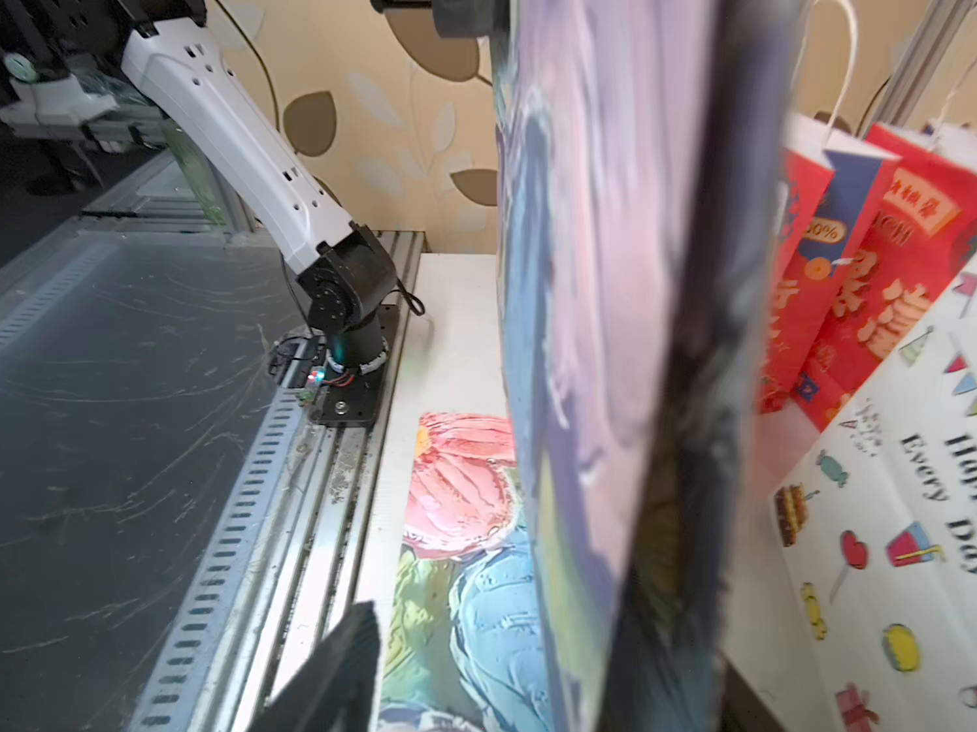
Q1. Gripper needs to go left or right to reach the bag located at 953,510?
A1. right

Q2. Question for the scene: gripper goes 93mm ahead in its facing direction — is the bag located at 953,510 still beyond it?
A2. yes

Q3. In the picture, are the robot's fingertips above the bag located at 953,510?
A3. no

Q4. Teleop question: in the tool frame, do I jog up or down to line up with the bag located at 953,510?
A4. down

